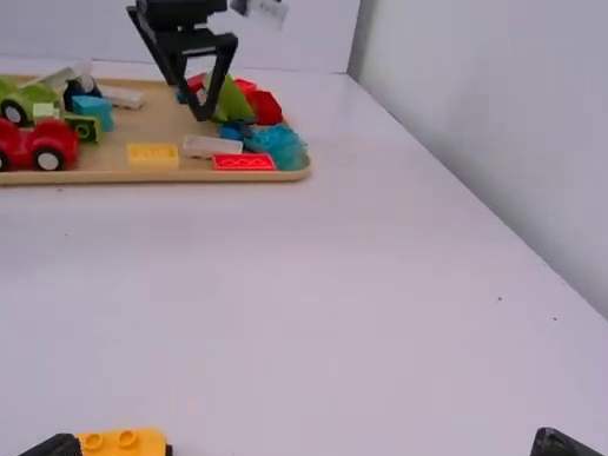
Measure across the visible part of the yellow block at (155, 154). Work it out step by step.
Real span ~ 4.7 cm
Endpoints: (127, 153), (176, 156)
Span in the image = sqrt((176 - 127)**2 + (156 - 153)**2) = 49 px
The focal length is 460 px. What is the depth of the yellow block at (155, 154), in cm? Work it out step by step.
Depth = focal length * real span / span in the image = 460 * 4.7 / 49 = 44.1 cm
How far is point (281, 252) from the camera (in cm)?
41.1
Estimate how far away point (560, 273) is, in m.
0.478
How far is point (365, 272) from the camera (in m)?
0.408
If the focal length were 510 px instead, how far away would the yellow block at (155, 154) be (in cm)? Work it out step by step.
Depth = focal length * real span / span in the image = 510 * 4.7 / 49 = 48.9 cm
